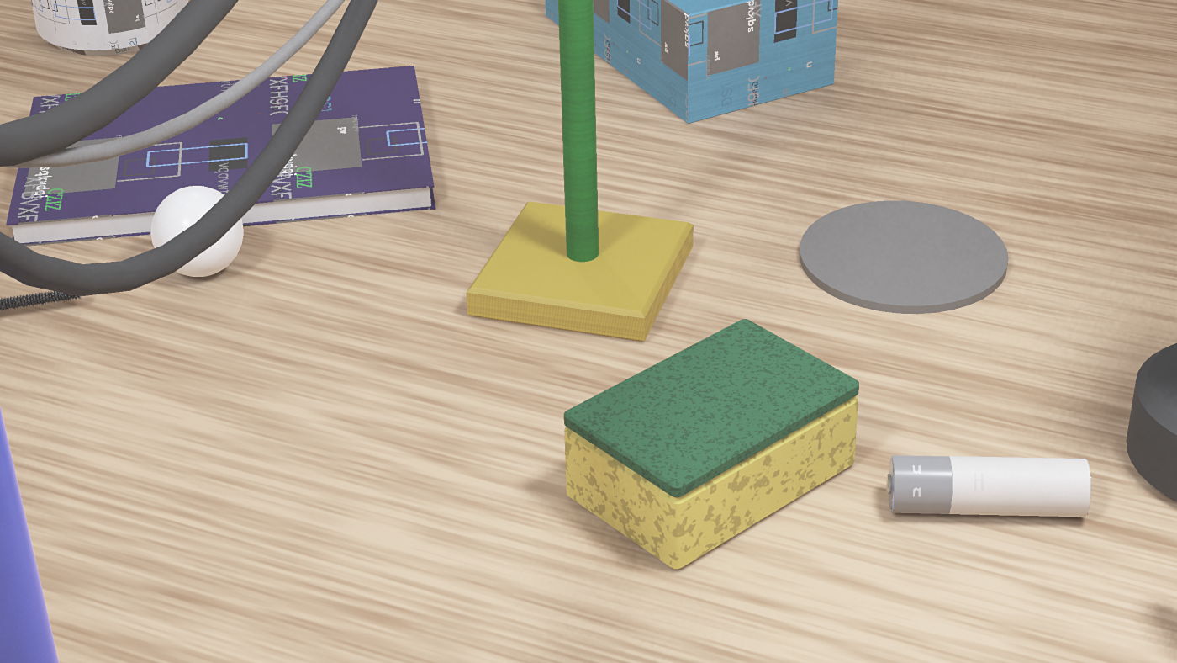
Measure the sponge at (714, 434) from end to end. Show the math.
Physical size ≈ 10.4 cm
Edge pixels: (588, 510), (830, 365)
Size in pixels = √((830 - 588)² + (510 - 365)²) = 282 px
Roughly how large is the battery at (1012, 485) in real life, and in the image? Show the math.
Physical size ≈ 7.2 cm
Edge pixels: (886, 483), (1090, 487)
Size in pixels = √((1090 - 886)² + (487 - 483)²) = 204 px
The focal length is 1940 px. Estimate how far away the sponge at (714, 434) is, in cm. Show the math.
Depth = focal length × physical size / size in pixels = 1940 × 10.4 / 282 = 71.5 cm
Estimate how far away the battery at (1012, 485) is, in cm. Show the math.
Depth = focal length × physical size / size in pixels = 1940 × 7.2 / 204 = 68.5 cm
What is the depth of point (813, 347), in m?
0.801
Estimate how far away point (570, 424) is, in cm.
69.7
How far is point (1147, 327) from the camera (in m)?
0.807
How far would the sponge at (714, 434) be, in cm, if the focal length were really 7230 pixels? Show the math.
Depth = focal length × physical size / size in pixels = 7230 × 10.4 / 282 = 266.6 cm
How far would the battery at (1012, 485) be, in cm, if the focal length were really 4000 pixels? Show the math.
Depth = focal length × physical size / size in pixels = 4000 × 7.2 / 204 = 141.2 cm
